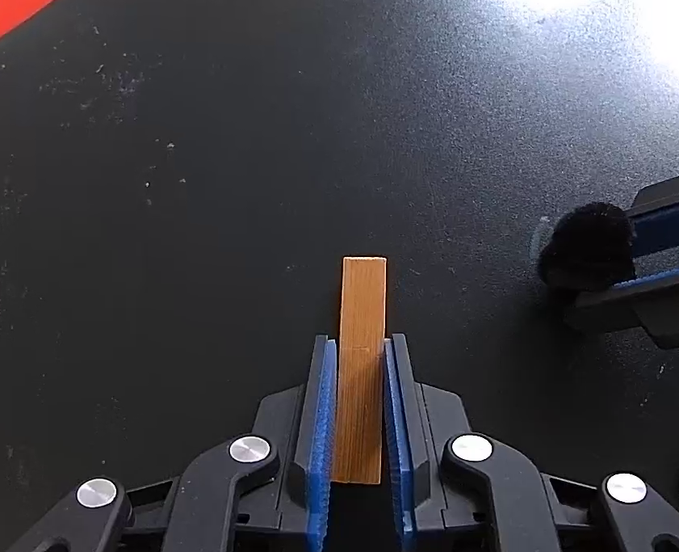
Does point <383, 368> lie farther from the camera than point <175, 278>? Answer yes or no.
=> No
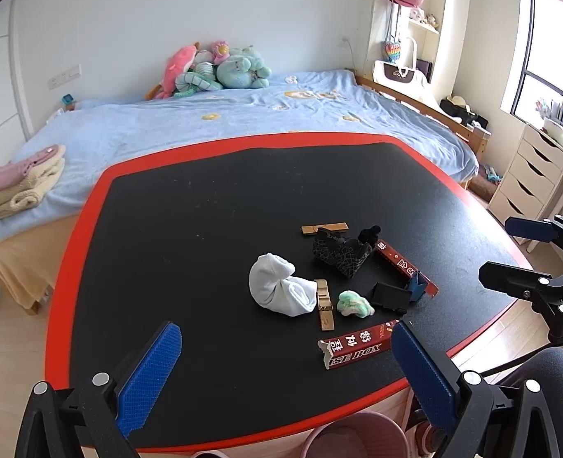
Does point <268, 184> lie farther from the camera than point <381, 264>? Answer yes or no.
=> Yes
